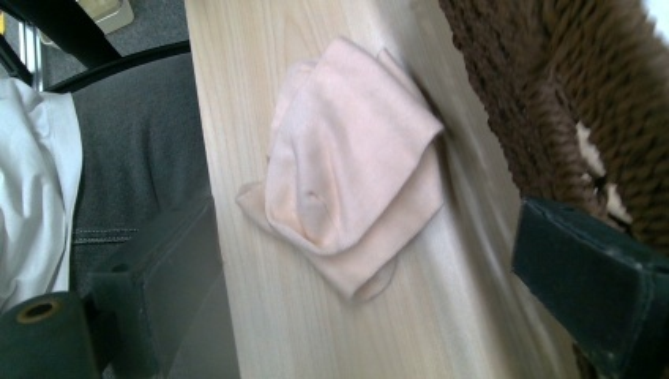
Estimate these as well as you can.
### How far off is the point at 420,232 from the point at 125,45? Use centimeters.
125.2 centimeters.

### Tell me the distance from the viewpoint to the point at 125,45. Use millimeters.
1089 millimeters.

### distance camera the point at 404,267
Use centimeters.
17.8 centimeters.

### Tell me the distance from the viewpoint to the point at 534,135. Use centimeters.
14.1 centimeters.

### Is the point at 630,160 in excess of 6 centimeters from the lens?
Yep.

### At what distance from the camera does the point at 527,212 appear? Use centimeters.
8.8 centimeters.

